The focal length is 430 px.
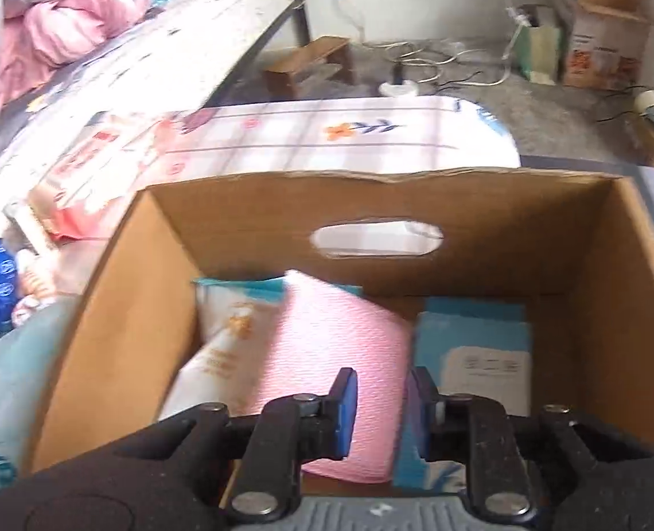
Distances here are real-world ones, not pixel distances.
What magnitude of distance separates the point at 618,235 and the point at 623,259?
0.015m

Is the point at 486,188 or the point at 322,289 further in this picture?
the point at 322,289

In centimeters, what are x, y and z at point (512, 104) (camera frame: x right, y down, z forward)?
(60.0, -54.3, 125.6)

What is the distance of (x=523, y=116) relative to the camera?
1210 millimetres

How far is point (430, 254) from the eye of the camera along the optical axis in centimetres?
26.7

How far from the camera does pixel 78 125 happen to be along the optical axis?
0.613m

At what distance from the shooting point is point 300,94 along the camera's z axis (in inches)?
52.80

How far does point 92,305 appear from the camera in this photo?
0.210 metres

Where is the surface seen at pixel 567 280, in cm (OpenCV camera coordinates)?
(15.9, 0.9, 25.4)

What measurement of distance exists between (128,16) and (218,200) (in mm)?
985

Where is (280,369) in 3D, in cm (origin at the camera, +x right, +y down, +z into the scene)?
(-2.7, 5.7, 23.3)

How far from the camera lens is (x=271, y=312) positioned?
0.940 feet

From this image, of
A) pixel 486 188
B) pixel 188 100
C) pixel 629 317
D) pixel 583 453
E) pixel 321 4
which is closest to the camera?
pixel 583 453

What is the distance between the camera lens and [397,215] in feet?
0.803

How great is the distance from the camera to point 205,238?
28.7cm

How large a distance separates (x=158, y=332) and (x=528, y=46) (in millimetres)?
1533

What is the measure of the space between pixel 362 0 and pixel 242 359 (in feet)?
5.863

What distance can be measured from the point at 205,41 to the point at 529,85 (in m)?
1.090

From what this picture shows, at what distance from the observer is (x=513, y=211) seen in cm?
22.6

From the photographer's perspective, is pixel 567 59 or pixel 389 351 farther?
pixel 567 59

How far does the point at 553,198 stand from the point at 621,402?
11.7 cm

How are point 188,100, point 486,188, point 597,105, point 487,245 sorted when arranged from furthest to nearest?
point 597,105 → point 188,100 → point 487,245 → point 486,188
